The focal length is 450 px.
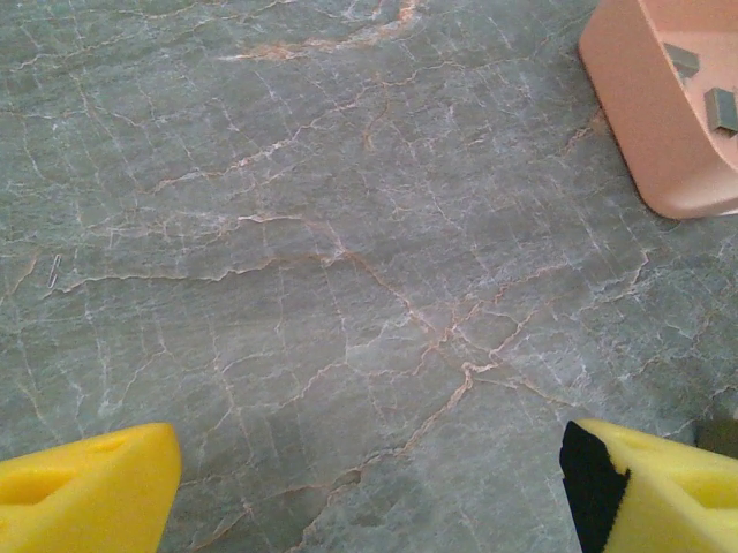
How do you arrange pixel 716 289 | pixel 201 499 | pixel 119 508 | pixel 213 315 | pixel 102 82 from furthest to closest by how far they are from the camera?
pixel 716 289 > pixel 102 82 > pixel 213 315 > pixel 201 499 > pixel 119 508

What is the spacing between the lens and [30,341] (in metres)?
0.14

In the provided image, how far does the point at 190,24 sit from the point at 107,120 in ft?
0.20

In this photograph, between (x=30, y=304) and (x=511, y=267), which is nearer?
(x=30, y=304)

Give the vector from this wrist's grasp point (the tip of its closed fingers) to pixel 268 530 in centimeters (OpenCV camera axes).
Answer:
(-3.1, 4.4, 4.6)

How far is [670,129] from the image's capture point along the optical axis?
0.19m

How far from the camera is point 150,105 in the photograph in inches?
7.20

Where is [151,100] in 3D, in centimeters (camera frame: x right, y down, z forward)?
(-8.6, -7.2, 18.4)

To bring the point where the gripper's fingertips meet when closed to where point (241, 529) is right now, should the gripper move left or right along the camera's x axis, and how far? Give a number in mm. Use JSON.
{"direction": "left", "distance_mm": 39}

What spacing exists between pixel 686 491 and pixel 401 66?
203 millimetres

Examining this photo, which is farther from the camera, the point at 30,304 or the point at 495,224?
the point at 495,224

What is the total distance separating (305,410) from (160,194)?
0.319 feet

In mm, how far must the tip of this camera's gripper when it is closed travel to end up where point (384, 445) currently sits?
66

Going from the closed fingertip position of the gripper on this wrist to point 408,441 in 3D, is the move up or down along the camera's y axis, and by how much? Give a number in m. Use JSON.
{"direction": "down", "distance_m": 0.022}

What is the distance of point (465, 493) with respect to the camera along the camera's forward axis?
0.15m

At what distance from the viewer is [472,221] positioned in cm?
19.3

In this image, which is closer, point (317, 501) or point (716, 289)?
point (317, 501)

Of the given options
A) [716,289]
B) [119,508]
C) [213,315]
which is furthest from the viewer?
[716,289]

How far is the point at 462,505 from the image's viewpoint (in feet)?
0.50

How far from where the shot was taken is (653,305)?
196mm

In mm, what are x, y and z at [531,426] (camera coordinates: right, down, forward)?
(62, 55, 167)

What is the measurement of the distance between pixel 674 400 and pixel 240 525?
0.17 meters

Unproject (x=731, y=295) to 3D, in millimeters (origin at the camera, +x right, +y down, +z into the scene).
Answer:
(169, 8, 206)

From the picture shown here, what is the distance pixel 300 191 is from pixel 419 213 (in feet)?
0.16

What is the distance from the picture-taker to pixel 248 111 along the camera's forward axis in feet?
0.63

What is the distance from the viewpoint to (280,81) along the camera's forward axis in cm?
19.9

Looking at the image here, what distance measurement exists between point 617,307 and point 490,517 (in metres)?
0.10
